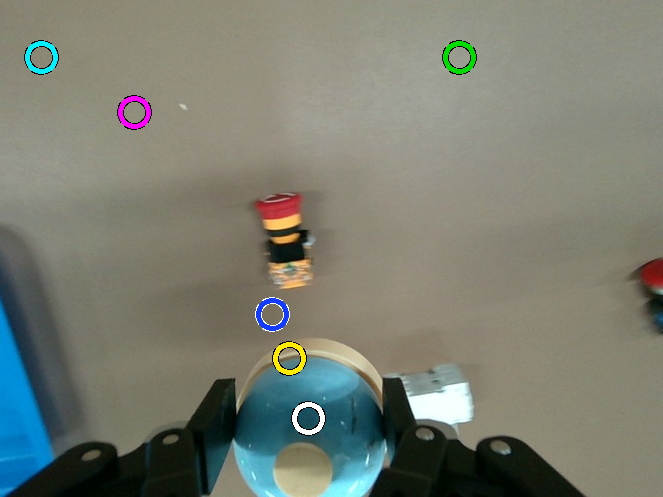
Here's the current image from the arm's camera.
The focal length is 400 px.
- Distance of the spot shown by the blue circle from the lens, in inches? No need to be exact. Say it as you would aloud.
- Fifteen inches.
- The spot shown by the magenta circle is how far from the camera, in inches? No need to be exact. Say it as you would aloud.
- Thirteen inches.
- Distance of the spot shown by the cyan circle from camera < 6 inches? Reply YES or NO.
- NO.
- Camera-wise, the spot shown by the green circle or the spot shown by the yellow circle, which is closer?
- The spot shown by the yellow circle.
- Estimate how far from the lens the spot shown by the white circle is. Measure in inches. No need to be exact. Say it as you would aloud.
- Five inches.
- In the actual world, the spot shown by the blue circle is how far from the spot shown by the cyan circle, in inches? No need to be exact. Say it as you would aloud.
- Eleven inches.
